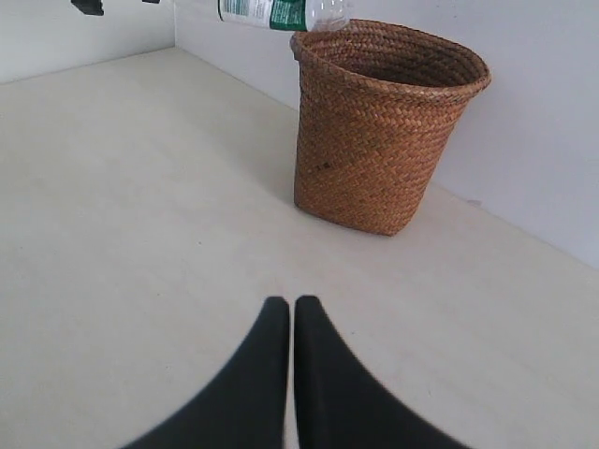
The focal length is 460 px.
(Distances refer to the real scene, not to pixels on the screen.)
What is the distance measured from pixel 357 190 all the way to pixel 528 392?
0.973 feet

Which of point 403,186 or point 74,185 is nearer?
point 403,186

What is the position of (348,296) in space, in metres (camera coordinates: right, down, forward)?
(0.062, 0.113, 0.569)

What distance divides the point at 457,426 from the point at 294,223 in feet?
1.076

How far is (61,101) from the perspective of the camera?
875 mm

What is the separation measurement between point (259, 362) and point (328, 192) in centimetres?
55.3

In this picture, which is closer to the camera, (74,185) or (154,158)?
(74,185)

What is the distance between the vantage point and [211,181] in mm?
726

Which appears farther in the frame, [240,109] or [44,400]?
[240,109]

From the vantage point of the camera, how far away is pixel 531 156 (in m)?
0.655

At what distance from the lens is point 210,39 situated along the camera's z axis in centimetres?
103.7

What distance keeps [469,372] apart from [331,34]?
0.481 meters

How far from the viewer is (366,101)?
525mm

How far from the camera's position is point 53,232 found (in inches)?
23.79

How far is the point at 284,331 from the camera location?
0.096 metres

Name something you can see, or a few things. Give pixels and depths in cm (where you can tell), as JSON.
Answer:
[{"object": "basket", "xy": [374, 140], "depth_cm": 55.5}, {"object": "bottle", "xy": [281, 11]}]

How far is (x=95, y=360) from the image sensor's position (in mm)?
471

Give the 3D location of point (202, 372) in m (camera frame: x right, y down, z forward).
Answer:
(-0.097, 0.170, 0.472)
